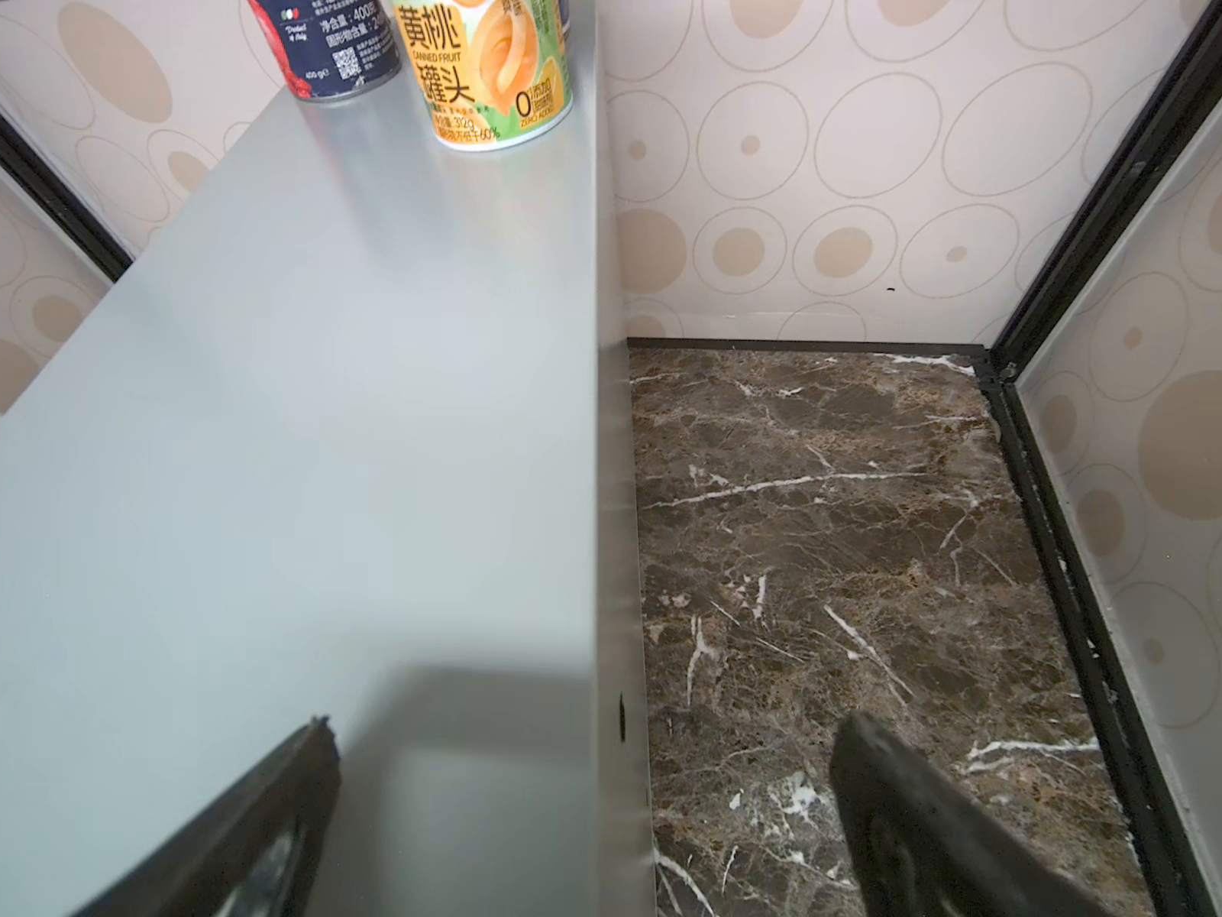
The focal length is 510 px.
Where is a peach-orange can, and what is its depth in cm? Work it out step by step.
Pixel: (489, 52)
Endpoints: (417, 78), (566, 57)
Size in pixels = √((566 − 417)² + (78 − 57)²) = 150 px
True size ≈ 6.9 cm
Depth = focal length × true size / size in pixels = 510 × 6.9 / 150 = 23.5 cm
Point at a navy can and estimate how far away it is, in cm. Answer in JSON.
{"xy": [331, 40], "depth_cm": 28.7}
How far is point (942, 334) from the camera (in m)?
0.615
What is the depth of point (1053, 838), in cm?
34.3
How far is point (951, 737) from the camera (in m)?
0.381
